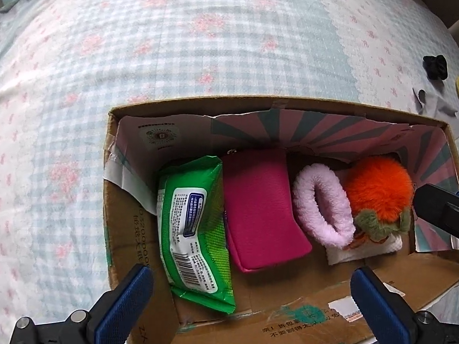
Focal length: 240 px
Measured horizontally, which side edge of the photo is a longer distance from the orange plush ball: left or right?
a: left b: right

a: left

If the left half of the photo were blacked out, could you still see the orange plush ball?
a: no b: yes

b: yes

